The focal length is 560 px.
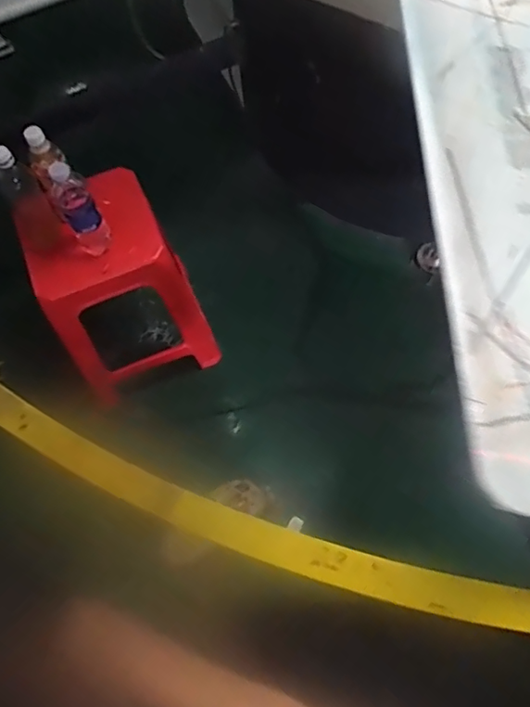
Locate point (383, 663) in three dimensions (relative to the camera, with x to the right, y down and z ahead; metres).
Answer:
(0.236, 0.620, 1.111)

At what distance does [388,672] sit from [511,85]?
1.052 m

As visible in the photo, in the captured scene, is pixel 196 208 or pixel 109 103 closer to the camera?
pixel 109 103

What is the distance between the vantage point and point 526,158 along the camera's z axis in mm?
606

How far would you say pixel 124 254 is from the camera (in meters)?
1.111

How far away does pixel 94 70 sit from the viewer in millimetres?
1251

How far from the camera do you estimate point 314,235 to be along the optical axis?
1.973 meters

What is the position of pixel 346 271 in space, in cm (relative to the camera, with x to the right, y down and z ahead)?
(22.8, -23.0, 156.1)

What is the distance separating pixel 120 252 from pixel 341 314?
70.1cm

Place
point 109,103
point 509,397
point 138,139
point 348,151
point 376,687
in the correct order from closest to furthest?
1. point 509,397
2. point 376,687
3. point 109,103
4. point 138,139
5. point 348,151

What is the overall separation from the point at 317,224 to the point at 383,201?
236 mm

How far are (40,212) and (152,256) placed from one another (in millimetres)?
250

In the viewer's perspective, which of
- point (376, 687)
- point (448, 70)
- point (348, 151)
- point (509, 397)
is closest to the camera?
point (509, 397)

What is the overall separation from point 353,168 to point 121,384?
1.050 meters

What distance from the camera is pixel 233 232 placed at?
195.9cm

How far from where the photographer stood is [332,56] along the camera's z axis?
1.546m

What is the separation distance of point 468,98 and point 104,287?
2.399 feet

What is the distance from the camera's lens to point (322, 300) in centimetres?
157.6

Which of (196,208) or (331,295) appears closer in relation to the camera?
(331,295)

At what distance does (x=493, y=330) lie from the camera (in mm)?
534

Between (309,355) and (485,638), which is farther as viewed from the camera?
(309,355)

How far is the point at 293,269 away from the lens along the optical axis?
2.067 m

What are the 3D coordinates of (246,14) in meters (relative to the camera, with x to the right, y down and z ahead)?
(-0.044, -0.788, 1.292)
